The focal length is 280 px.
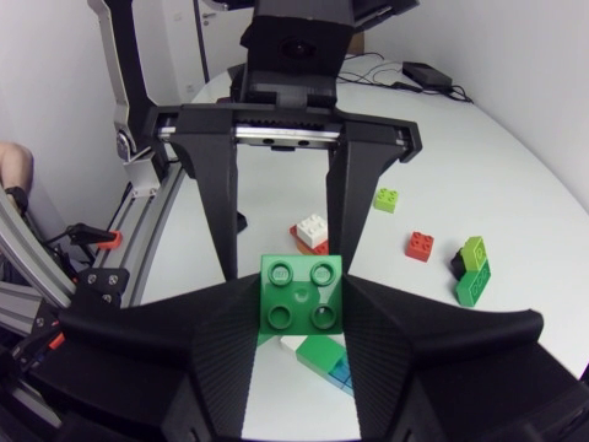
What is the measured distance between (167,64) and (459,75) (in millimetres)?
2559

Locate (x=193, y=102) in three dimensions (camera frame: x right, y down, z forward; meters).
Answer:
(-0.360, -0.410, 0.873)

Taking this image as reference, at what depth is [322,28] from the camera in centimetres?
9.3

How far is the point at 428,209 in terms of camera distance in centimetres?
41.5

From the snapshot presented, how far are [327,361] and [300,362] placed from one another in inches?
1.64

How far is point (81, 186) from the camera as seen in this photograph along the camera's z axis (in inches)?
47.74

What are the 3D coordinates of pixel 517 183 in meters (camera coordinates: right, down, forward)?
(0.470, -0.073, 0.449)

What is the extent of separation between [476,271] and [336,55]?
297mm

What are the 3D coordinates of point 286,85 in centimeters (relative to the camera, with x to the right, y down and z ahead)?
(-0.4, -6.8, 12.9)

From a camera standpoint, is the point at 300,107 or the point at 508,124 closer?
the point at 300,107

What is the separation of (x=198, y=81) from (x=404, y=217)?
279.3cm

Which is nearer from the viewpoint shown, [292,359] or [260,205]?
[292,359]

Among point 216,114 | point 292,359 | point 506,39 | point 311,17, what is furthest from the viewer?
point 506,39

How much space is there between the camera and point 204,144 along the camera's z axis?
12.3 cm

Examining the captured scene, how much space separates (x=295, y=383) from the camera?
0.816ft

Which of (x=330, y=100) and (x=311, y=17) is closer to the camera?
(x=311, y=17)

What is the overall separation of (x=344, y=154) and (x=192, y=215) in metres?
0.363

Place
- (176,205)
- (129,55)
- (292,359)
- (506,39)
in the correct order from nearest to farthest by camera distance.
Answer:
(292,359)
(129,55)
(176,205)
(506,39)

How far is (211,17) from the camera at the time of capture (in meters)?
2.055

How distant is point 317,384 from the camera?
24.7 centimetres

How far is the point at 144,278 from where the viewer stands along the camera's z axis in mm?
341

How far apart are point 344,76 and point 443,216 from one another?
0.795 metres

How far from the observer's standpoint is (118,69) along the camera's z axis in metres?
0.310
